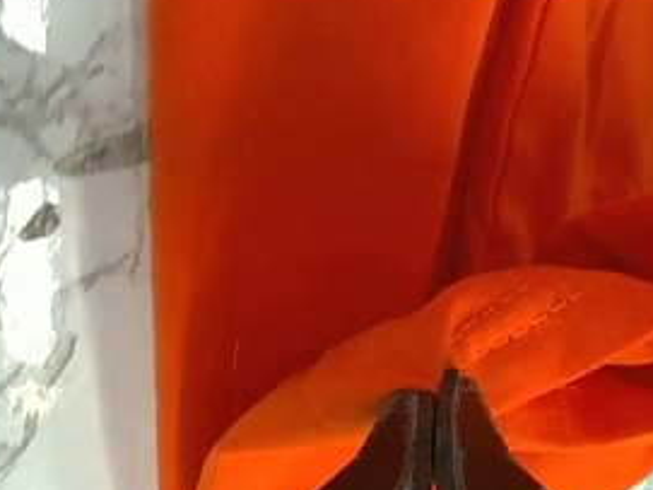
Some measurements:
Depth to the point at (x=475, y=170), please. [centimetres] 21
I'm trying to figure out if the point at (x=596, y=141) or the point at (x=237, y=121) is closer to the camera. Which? point at (x=237, y=121)
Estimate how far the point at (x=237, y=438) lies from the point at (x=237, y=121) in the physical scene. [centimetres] 6
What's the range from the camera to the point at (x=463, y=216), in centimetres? 21
